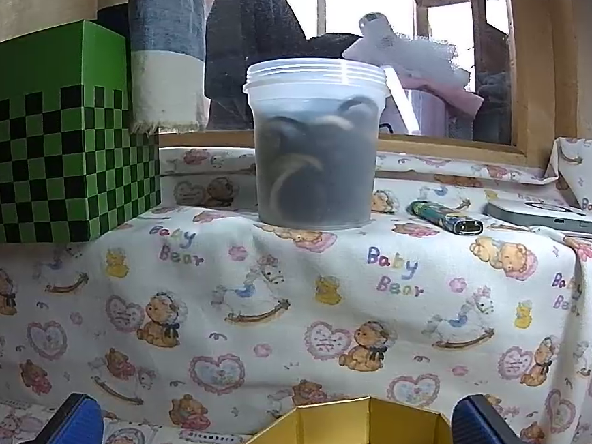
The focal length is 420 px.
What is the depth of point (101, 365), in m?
0.277
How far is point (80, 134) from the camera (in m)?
0.207
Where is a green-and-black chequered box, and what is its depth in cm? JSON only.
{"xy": [22, 146], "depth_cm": 21.0}
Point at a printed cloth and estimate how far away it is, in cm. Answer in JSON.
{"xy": [196, 319], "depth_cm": 25.9}
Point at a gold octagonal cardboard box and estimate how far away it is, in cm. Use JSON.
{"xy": [405, 442], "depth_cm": 24.5}
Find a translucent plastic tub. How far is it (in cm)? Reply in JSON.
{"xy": [314, 110], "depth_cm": 23.2}
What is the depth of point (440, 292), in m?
0.235
